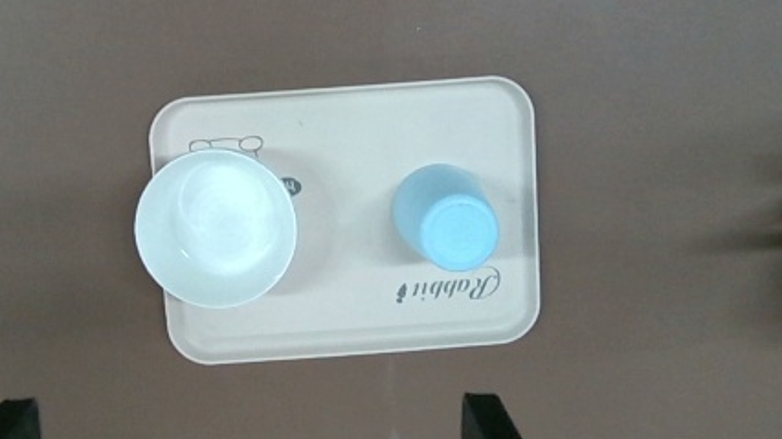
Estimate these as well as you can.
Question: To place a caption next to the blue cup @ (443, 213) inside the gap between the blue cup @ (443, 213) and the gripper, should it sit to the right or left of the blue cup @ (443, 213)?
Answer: Left

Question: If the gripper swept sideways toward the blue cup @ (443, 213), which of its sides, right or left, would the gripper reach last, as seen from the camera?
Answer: Right

